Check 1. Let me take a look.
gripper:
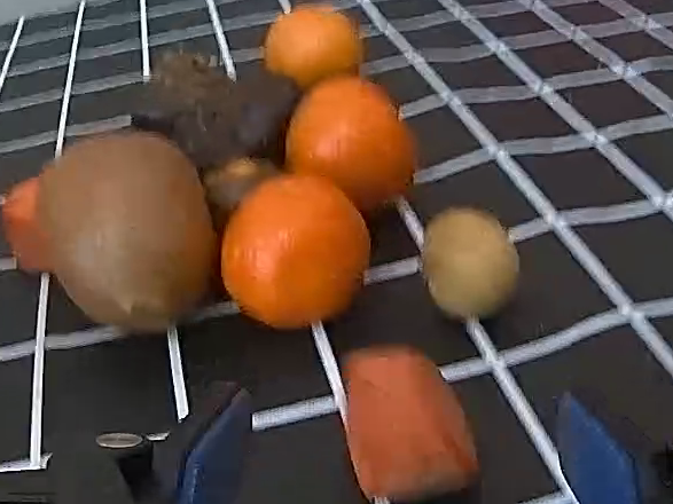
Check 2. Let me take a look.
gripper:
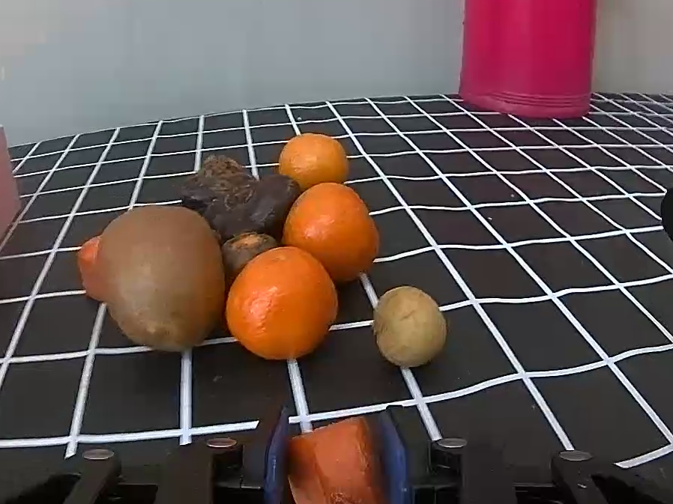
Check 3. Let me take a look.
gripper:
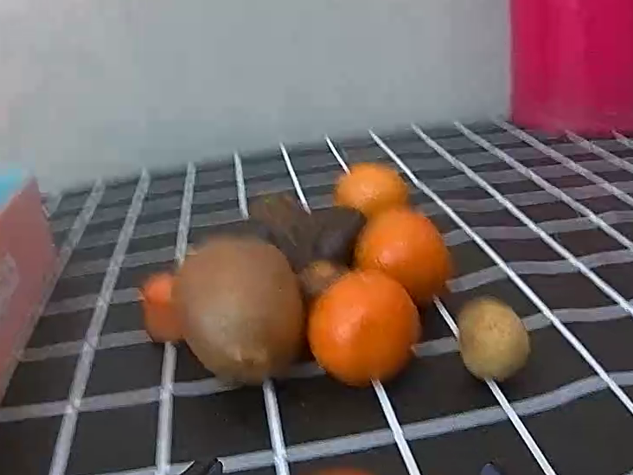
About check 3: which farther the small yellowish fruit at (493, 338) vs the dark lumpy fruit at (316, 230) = dark lumpy fruit
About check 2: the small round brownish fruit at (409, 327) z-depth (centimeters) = 18.9
